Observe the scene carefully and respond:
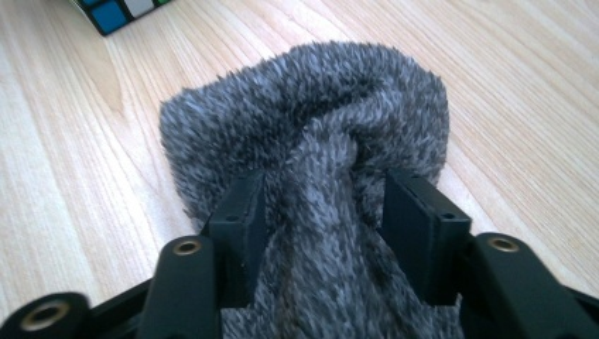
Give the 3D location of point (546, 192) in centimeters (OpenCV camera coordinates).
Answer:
(12.4, 1.2, 15.3)

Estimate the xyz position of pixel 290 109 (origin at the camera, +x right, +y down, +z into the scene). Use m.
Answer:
(-0.004, -0.025, 0.131)

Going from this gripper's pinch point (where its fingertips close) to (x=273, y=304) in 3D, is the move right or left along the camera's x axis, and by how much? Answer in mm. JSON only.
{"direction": "left", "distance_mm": 18}

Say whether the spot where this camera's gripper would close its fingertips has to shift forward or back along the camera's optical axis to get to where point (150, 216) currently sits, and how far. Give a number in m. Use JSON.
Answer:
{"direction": "forward", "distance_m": 0.028}

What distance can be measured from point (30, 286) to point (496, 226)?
0.684ft

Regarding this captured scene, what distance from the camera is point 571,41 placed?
0.193 m

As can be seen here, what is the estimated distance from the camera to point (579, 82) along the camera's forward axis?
0.181 m

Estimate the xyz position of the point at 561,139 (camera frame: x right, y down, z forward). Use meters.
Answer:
(0.143, -0.016, 0.166)

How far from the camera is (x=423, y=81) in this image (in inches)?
5.35

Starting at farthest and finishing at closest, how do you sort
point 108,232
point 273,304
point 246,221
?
point 108,232 > point 273,304 > point 246,221

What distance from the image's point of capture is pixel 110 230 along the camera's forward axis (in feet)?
0.449

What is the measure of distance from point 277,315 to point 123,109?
5.14 inches

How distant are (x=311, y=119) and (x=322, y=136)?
21 millimetres

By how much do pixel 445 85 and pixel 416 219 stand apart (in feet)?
0.420

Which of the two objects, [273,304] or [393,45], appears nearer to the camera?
[273,304]

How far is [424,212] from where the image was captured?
74 mm

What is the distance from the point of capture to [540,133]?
0.166 metres

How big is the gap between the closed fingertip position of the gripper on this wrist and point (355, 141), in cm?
2.1

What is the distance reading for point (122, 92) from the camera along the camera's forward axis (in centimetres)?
16.5

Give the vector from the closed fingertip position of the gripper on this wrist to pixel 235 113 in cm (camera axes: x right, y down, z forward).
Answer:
(-3.4, -2.9, 0.9)

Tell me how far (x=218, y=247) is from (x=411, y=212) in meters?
0.049

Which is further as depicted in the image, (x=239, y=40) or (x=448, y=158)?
(x=239, y=40)

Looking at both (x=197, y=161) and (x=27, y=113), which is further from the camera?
(x=27, y=113)

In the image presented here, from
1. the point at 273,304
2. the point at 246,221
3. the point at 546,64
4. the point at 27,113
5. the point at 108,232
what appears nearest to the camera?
the point at 246,221

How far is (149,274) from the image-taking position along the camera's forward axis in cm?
13.1

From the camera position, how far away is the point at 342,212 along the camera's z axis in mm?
95

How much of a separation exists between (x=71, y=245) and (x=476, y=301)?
154mm
